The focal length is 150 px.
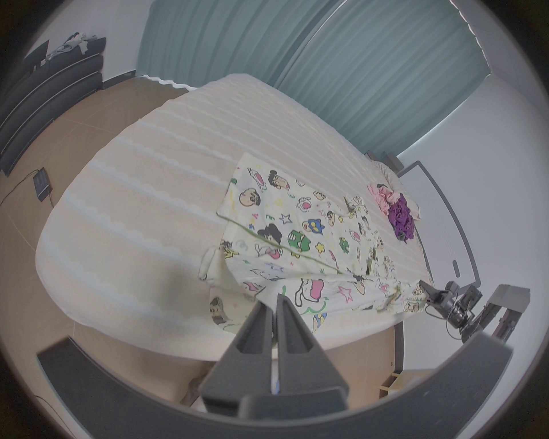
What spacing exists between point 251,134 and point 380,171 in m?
1.48

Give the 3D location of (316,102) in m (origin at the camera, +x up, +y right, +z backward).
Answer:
(1.195, 0.433, -1.246)

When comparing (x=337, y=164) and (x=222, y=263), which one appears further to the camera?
(x=337, y=164)

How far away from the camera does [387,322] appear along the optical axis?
34.2 cm

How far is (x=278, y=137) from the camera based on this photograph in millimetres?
493

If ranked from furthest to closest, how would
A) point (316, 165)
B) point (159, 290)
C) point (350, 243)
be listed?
point (316, 165)
point (350, 243)
point (159, 290)

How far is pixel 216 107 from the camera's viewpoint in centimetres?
40.7

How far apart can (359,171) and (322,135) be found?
321mm

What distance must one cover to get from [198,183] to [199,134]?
15.7 cm

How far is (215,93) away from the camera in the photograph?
1.519 ft

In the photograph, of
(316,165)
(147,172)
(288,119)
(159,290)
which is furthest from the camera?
(288,119)

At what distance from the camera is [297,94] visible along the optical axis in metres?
1.20

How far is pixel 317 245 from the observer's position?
0.995 feet

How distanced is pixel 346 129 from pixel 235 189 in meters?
1.79

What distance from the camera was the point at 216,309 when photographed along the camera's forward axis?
5.96 inches

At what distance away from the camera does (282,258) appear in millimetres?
242

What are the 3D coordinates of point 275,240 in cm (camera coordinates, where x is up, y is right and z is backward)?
(-3.7, 0.2, -25.8)

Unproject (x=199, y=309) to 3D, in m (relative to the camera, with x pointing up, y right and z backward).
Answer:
(-0.112, -0.092, -0.154)

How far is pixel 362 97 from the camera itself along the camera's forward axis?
1.11m

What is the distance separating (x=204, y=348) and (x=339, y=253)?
337mm

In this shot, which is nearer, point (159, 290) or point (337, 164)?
point (159, 290)

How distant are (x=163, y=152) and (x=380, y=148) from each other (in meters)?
2.27

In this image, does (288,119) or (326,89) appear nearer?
(288,119)
